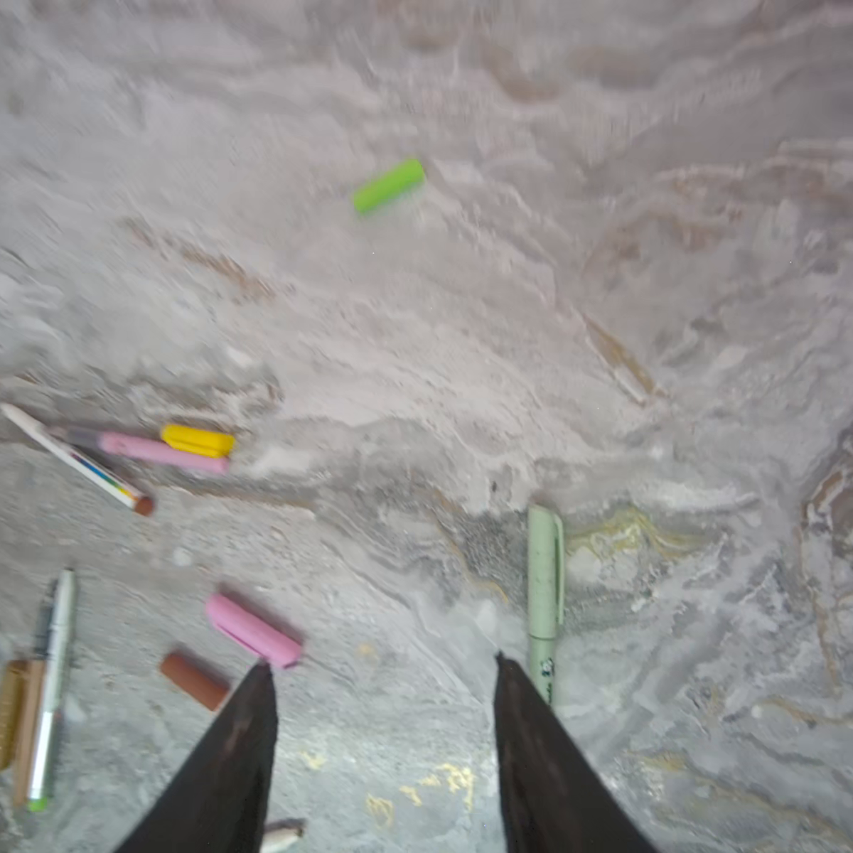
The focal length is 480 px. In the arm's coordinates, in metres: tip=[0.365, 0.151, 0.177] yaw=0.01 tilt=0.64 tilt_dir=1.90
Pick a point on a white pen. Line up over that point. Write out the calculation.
White pen: at (61, 620)
Going straight down, the gripper lands at: (445, 562)
Gap right in the picture ≈ -0.231 m
Gap up in the picture ≈ -0.038 m
Picture right, in the arm's axes = (cos(yaw), sin(yaw)) = (cos(0.01), sin(0.01)) = (1.000, 0.010)
Picture up, in the arm's axes = (-sin(yaw), cos(yaw)) = (-0.010, 1.000)
Move = gap right * picture right + gap up * picture up = -0.231 * (1.000, 0.010) + (-0.038) * (-0.010, 1.000) = (-0.231, -0.040) m
Goal = tip + move = (0.365, 0.151) + (-0.231, -0.040) = (0.134, 0.111) m
Distance to move = sqrt((-0.231)^2 + (-0.040)^2) = 0.234 m
Lined up to begin with (within 0.02 m)? 0.234 >= 0.02, so no
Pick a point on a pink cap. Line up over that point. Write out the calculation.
Pink cap: at (237, 623)
Going straight down, the gripper lands at: (445, 562)
Gap right in the picture ≈ -0.113 m
Gap up in the picture ≈ -0.033 m
Picture right, in the arm's axes = (cos(yaw), sin(yaw)) = (cos(0.01), sin(0.01)) = (1.000, 0.010)
Picture up, in the arm's axes = (-sin(yaw), cos(yaw)) = (-0.010, 1.000)
Move = gap right * picture right + gap up * picture up = -0.113 * (1.000, 0.010) + (-0.033) * (-0.010, 1.000) = (-0.113, -0.034) m
Goal = tip + move = (0.365, 0.151) + (-0.113, -0.034) = (0.252, 0.117) m
Distance to move = sqrt((-0.113)^2 + (-0.034)^2) = 0.118 m
Lined up to begin with (within 0.02 m)? 0.118 >= 0.02, so no
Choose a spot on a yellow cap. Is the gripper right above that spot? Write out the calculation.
Yellow cap: at (203, 442)
Going straight down, the gripper lands at: (445, 562)
Gap right in the picture ≈ -0.135 m
Gap up in the picture ≈ 0.060 m
Picture right, in the arm's axes = (cos(yaw), sin(yaw)) = (cos(0.01), sin(0.01)) = (1.000, 0.010)
Picture up, in the arm's axes = (-sin(yaw), cos(yaw)) = (-0.010, 1.000)
Move = gap right * picture right + gap up * picture up = -0.135 * (1.000, 0.010) + 0.060 * (-0.010, 1.000) = (-0.136, 0.059) m
Goal = tip + move = (0.365, 0.151) + (-0.136, 0.059) = (0.229, 0.210) m
Distance to move = sqrt((-0.136)^2 + 0.059^2) = 0.148 m
Lined up (within 0.02 m)? 0.148 >= 0.02, so no
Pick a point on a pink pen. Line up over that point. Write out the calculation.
Pink pen: at (142, 448)
Going straight down, the gripper lands at: (445, 562)
Gap right in the picture ≈ -0.176 m
Gap up in the picture ≈ 0.058 m
Picture right, in the arm's axes = (cos(yaw), sin(yaw)) = (cos(0.01), sin(0.01)) = (1.000, 0.010)
Picture up, in the arm's axes = (-sin(yaw), cos(yaw)) = (-0.010, 1.000)
Move = gap right * picture right + gap up * picture up = -0.176 * (1.000, 0.010) + 0.058 * (-0.010, 1.000) = (-0.177, 0.056) m
Goal = tip + move = (0.365, 0.151) + (-0.177, 0.056) = (0.188, 0.207) m
Distance to move = sqrt((-0.177)^2 + 0.056^2) = 0.186 m
Lined up to begin with (within 0.02 m)? 0.186 >= 0.02, so no
